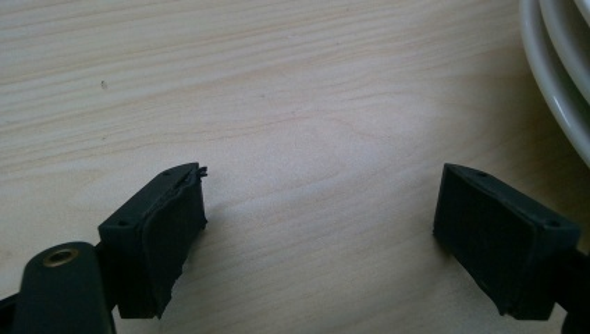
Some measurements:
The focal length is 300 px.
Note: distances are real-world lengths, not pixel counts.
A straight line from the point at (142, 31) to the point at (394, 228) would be 15.0 centimetres long.
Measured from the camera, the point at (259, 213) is 10.5 centimetres away.
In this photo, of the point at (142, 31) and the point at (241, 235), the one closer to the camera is the point at (241, 235).
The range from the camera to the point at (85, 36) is 14.9 centimetres.
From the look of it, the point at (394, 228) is 10.2 centimetres from the camera.
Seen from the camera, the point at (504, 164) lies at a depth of 11.4 centimetres.
